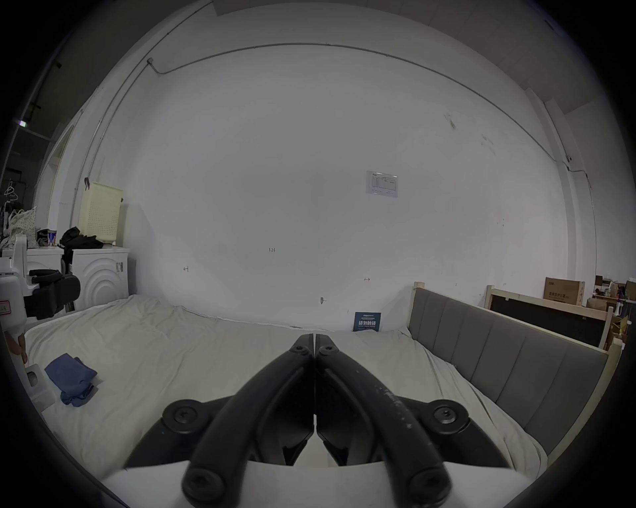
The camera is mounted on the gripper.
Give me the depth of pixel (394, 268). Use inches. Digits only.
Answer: 46.4
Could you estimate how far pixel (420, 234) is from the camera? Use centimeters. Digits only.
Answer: 118.3
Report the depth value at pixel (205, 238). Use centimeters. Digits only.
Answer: 114.7
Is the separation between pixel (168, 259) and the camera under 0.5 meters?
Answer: No.
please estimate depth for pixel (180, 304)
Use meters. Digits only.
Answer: 1.138
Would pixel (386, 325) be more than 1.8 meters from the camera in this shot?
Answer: No.
